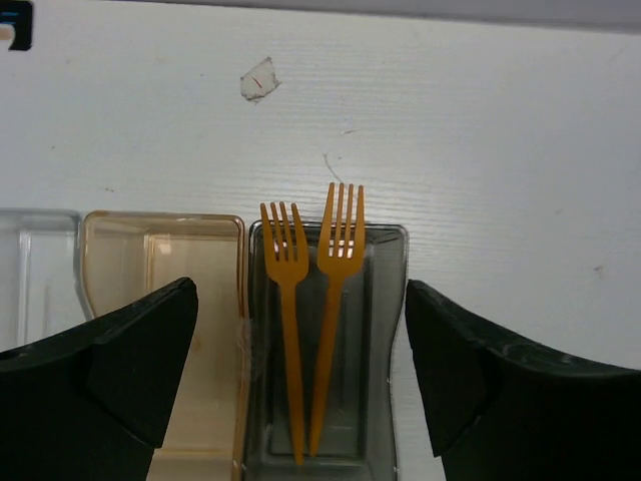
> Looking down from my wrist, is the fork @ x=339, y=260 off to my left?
Nope.
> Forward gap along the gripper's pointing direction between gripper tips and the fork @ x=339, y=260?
About 1.5 in.
